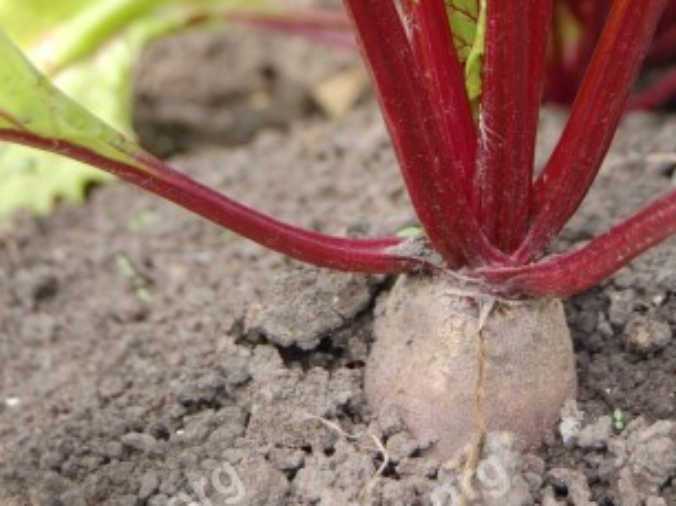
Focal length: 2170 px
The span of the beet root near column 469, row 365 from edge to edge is 0.061 metres.
